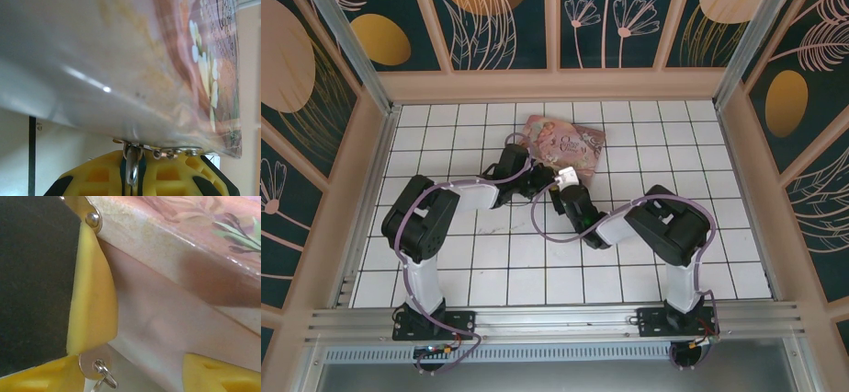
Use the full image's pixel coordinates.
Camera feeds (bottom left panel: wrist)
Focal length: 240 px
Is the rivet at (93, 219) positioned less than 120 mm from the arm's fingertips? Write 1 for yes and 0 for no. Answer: 1
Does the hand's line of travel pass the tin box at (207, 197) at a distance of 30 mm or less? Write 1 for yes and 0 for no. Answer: 0
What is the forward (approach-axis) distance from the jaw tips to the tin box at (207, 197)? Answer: 19 mm.
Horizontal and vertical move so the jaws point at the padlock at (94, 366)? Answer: Left 15 mm, then up 3 mm.
